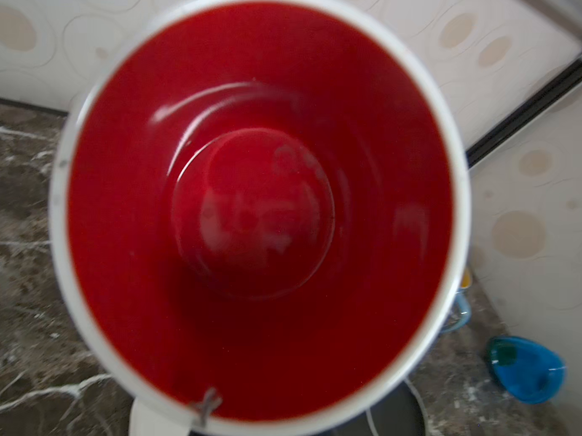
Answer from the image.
The depth at the surface at (137, 361) is five centimetres.
From the camera's viewpoint, the closer of the surface at (102, 139) and the surface at (73, 62) is the surface at (102, 139).
The straight-line distance between the surface at (27, 101) and the surface at (571, 274) is one hundred six centimetres.
As far as I can tell, the surface at (89, 44) is thirty-eight centimetres from the camera.
Measured point to point, the surface at (89, 44) and the surface at (99, 165) are forty-seven centimetres apart.
Between the surface at (27, 101) and the surface at (99, 165), the one closer to the camera is the surface at (99, 165).
